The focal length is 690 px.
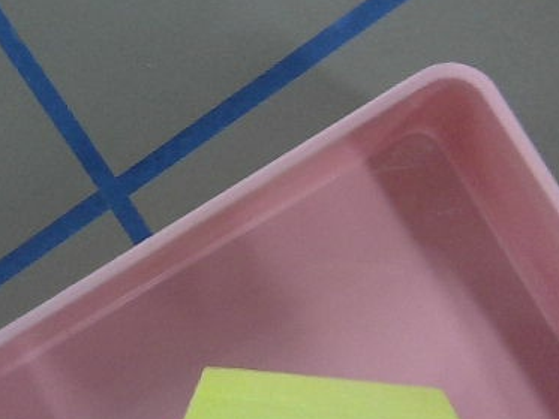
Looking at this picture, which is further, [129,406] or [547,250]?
[129,406]

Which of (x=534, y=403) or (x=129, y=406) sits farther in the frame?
(x=129, y=406)

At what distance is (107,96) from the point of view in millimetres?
308

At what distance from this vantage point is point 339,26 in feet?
0.961

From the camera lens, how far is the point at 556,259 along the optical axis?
22.6cm

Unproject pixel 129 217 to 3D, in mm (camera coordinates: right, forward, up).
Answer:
(-68, 310, -4)

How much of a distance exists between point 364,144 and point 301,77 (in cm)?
5.4

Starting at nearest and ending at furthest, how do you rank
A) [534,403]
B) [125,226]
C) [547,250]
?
[547,250]
[534,403]
[125,226]

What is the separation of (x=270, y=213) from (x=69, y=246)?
0.312 feet

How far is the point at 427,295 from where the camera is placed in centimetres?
29.2

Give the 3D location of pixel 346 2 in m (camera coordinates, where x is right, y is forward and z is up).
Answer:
(0.028, 0.292, 0.088)

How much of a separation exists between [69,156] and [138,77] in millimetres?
48

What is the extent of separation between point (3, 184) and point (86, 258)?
0.171 ft

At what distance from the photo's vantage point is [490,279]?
0.946ft

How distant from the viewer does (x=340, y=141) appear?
203 mm

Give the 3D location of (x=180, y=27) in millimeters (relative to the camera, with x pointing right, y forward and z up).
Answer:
(-44, 302, 80)

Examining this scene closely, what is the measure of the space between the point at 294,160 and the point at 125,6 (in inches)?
6.00

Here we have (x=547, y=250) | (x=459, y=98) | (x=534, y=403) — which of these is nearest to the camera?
(x=459, y=98)

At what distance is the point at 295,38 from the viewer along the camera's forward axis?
29.6 cm

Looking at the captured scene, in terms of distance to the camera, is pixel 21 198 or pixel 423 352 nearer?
pixel 423 352

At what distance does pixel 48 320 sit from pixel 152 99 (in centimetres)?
11.9

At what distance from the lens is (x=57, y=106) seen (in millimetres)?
311

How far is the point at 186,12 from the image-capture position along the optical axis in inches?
11.85
